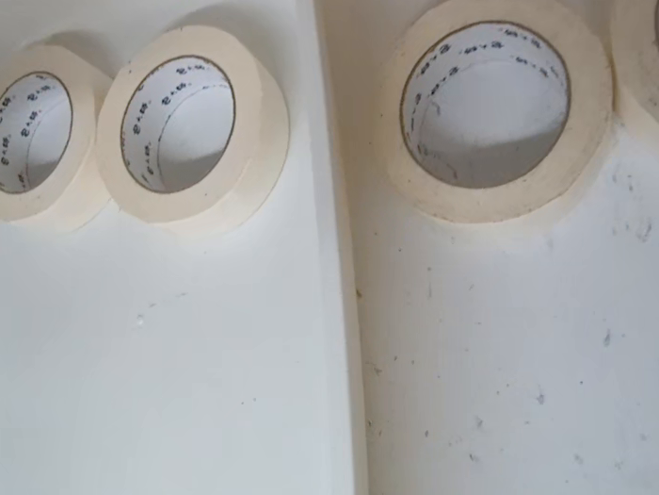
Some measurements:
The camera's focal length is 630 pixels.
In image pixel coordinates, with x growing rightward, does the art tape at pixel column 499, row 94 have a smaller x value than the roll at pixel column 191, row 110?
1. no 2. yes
1.
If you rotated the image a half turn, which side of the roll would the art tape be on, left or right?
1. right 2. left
2.
